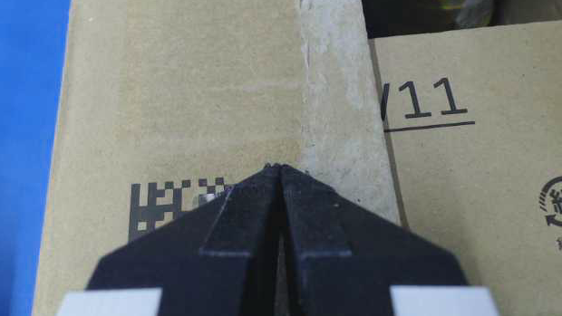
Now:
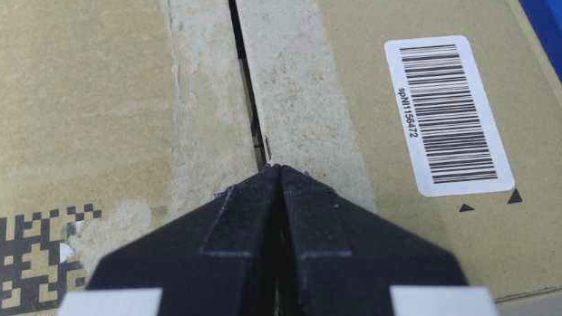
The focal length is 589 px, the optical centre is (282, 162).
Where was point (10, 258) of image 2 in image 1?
[143, 224]
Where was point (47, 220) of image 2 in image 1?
[179, 190]
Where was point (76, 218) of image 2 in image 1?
[207, 190]
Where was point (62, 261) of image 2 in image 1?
hidden
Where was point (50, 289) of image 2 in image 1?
hidden
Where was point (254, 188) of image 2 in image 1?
on the gripper
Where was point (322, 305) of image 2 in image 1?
on the gripper
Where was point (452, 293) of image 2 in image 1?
on the gripper
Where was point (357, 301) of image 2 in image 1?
on the gripper
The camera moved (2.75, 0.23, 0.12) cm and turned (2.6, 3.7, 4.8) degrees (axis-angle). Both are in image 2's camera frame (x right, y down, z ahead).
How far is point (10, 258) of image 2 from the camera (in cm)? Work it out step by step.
Same point in image 1: (143, 224)
Lens distortion: small
With the camera's turn undone = (143, 224) rotated by (-2.6, -3.7, -4.8) degrees = (108, 266)
Shift in x = 108 - 10 = 98 px
Pixels from centre = 108 - 282 = -174 px
Depth = (focal length * move right - pixels from centre * move ahead) / shift = (589 * 2.75 - (-174) * 0.12) / 98 = (1619.75 - (-20.88)) / 98 = 1640.63 / 98 = 16.7 cm
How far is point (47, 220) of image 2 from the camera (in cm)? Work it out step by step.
Same point in image 1: (179, 190)
Lens distortion: small
With the camera's turn undone = (179, 190) rotated by (-2.6, -3.7, -4.8) degrees = (143, 228)
Shift in x = 143 - 47 = 96 px
Pixels from centre = 143 - 282 = -139 px
Depth = (focal length * move right - pixels from centre * move ahead) / shift = (589 * 2.75 - (-139) * 0.12) / 96 = (1619.75 - (-16.68)) / 96 = 1636.43 / 96 = 17.0 cm
